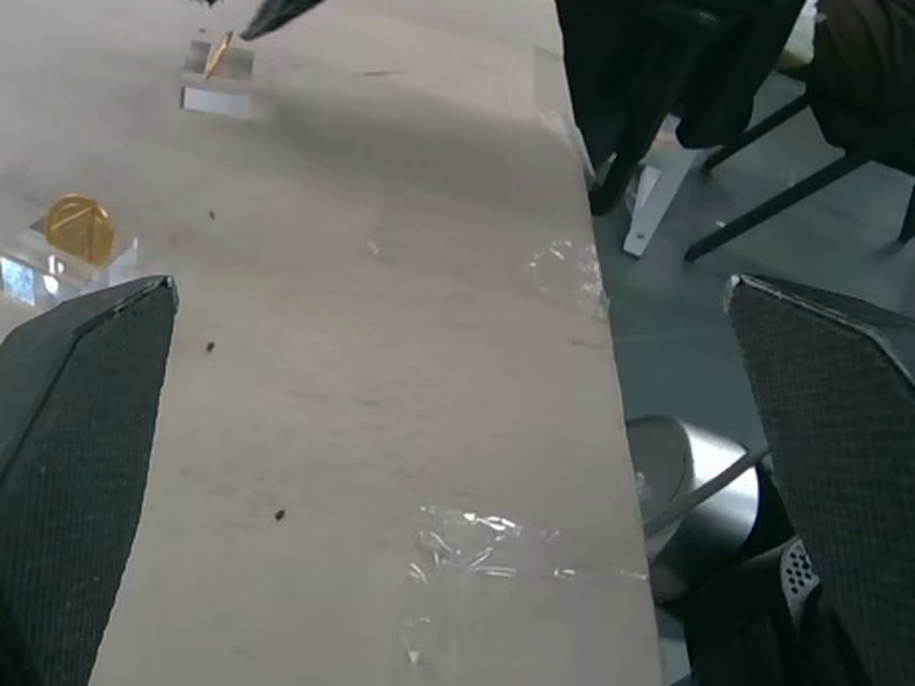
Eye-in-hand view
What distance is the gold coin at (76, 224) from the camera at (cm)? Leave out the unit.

23.7

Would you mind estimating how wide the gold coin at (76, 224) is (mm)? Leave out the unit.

21

